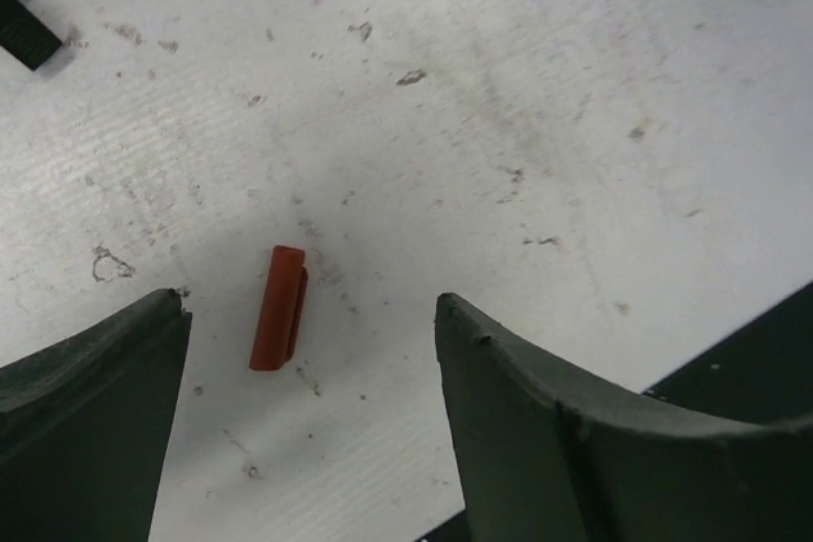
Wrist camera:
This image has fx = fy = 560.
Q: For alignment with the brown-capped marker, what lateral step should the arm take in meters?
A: 0.009 m to the left, approximately.
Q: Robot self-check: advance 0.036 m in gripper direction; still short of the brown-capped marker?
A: nope
